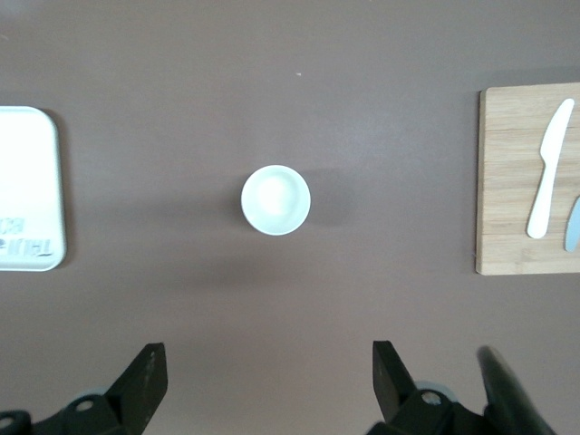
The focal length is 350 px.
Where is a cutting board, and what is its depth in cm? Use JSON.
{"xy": [517, 113], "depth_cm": 42.9}
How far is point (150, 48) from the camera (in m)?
0.447
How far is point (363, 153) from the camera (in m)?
0.455
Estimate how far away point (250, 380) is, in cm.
50.1
